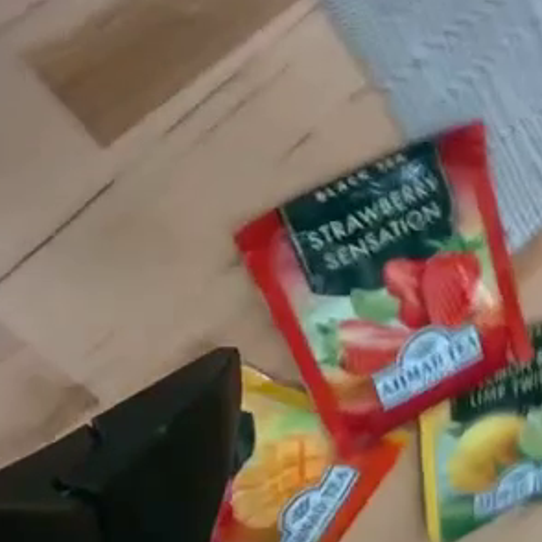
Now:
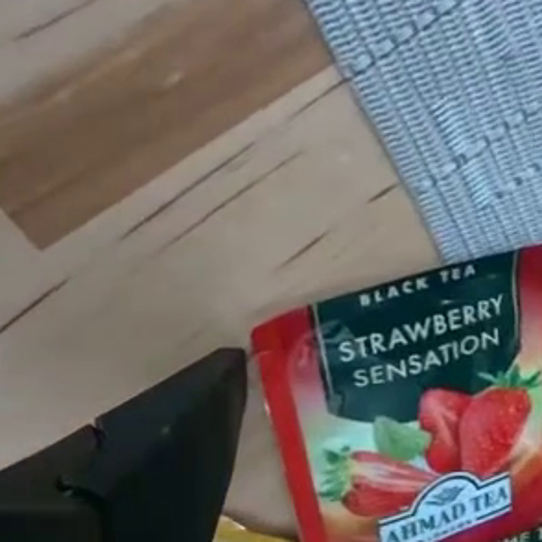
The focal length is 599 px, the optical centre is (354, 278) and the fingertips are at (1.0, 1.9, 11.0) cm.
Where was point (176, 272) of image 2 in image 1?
[200, 168]
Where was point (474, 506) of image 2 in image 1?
[449, 354]
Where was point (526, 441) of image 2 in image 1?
[482, 295]
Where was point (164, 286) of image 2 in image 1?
[192, 181]
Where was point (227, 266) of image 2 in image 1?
[239, 160]
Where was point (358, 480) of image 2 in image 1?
[348, 345]
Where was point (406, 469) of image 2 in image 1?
[385, 330]
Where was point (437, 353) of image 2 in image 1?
[389, 229]
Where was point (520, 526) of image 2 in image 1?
[494, 363]
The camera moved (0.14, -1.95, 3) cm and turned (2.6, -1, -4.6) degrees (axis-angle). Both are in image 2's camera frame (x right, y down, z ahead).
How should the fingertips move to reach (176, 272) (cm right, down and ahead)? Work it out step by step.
Same point in image 1: (200, 168)
Lens distortion: small
Without the rotation = (200, 168) rotated by (-2.6, 1, 4.6) degrees = (220, 185)
Shift in y = 185 - 272 = -87 px
Pixels from centre = 185 - 278 = -93 px
Depth = (focal length * move down - pixels from centre * move ahead) / shift = (599 * (-1.95) - (-93) * 3) / (-87) = (-1168.05 - (-279)) / (-87) = -889.05 / (-87) = 10.2 cm
Right of the camera = (x - centre x) * depth / focal length = (176 - 354) * 10.2 / 599 = -3.0 cm
Down from the camera = (y - centre y) * depth / focal length = (272 - 278) * 10.2 / 599 = -0.1 cm
From the fingertips = (right, down, depth) - fingertips = (-3.0, -0.1, 10.2) - (1.0, 1.9, 11.0) = (-4.0, -2.0, -0.8) cm
Would closing now pinch that exact spot? no
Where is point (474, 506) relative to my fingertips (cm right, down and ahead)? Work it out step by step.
Same point in image 1: (449, 354)
Lens distortion: small
Without the rotation = (449, 354) rotated by (-2.6, 1, 4.6) degrees = (453, 390)
Shift in y = 390 - 506 = -116 px
Pixels from centre = 390 - 278 = 112 px
Depth = (focal length * move down - pixels from centre * move ahead) / shift = (599 * (-1.95) - 112 * 3) / (-116) = (-1168.05 - 336) / (-116) = -1504.05 / (-116) = 13.0 cm
Right of the camera = (x - centre x) * depth / focal length = (474 - 354) * 13.0 / 599 = 2.6 cm
Down from the camera = (y - centre y) * depth / focal length = (506 - 278) * 13.0 / 599 = 4.9 cm
From the fingertips = (right, down, depth) - fingertips = (2.6, 4.9, 13.0) - (1.0, 1.9, 11.0) = (1.6, 3.0, 2.0) cm
Would closing now pinch that exact spot? no
